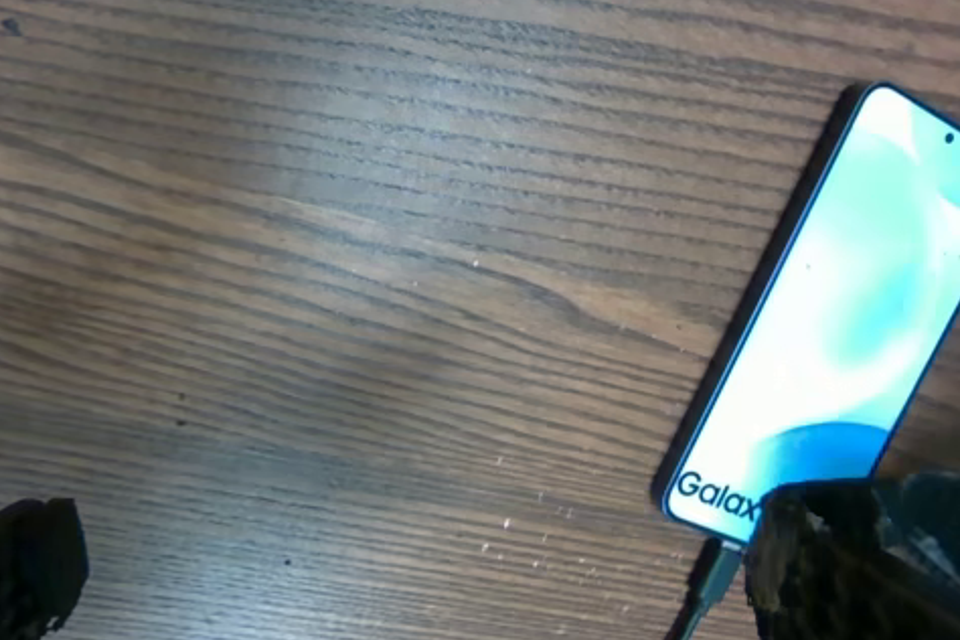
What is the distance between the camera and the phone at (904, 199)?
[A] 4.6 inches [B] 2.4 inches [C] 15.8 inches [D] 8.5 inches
D
